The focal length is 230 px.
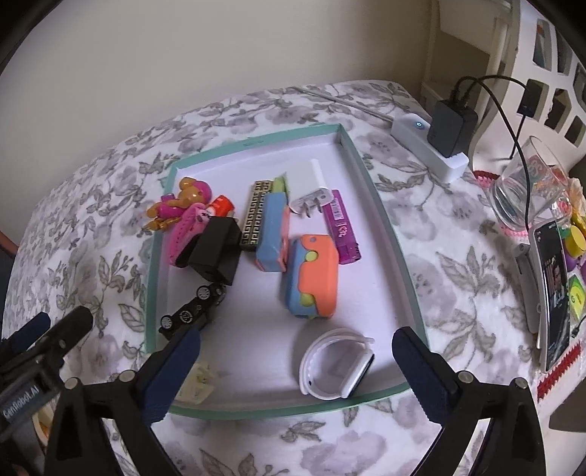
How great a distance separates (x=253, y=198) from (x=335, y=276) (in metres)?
0.119

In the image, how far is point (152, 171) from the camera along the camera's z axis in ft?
1.074

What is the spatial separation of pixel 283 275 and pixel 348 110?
0.970 feet

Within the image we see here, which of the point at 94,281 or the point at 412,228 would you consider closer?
the point at 412,228

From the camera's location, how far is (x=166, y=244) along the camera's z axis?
23.3 cm

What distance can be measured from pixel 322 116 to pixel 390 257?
0.251 m

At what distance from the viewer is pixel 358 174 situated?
0.244 metres

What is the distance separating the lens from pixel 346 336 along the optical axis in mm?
151

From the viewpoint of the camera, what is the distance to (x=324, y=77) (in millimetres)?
412

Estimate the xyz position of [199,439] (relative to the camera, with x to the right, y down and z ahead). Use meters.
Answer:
(-0.086, 0.178, 0.138)

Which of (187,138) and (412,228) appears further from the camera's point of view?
(187,138)

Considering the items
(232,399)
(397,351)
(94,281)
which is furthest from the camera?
(94,281)

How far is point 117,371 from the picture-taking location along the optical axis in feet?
0.574

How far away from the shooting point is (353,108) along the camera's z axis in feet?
1.111

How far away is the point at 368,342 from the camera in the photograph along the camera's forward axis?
142 mm

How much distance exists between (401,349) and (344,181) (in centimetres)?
20.2

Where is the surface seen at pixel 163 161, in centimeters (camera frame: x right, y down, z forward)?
(-21.6, -13.3, 33.3)

